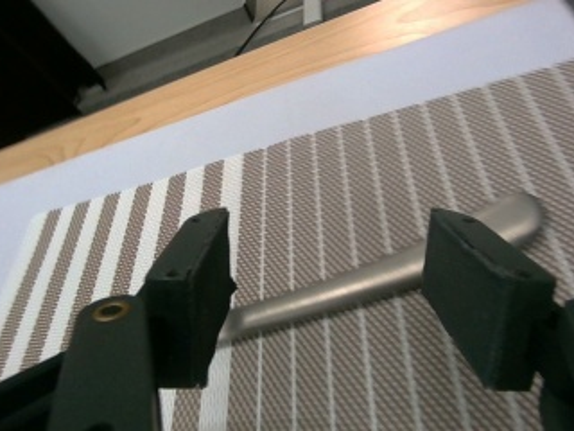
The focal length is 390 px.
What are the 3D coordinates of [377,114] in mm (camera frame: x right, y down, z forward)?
(42, -48, 182)

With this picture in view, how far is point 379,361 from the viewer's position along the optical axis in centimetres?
12.6

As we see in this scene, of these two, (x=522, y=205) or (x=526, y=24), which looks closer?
(x=522, y=205)

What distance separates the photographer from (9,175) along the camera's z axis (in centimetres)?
34.0

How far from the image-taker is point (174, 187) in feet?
0.691

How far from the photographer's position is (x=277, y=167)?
189 millimetres

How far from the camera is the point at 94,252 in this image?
0.687ft

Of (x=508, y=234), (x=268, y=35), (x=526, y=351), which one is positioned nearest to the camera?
(x=526, y=351)

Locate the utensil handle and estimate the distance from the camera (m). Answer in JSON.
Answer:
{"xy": [345, 286], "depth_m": 0.138}

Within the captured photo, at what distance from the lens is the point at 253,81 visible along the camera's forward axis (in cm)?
27.0

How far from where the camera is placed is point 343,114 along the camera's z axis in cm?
19.0

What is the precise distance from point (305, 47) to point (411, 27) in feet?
0.231

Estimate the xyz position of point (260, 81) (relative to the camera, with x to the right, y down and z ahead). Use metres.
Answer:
(-0.018, -0.091, 0.266)

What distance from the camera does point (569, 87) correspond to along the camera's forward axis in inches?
5.95

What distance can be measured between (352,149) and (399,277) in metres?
0.067

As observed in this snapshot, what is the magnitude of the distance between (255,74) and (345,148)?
0.413ft

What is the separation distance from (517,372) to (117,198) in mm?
214

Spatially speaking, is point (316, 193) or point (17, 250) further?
point (17, 250)
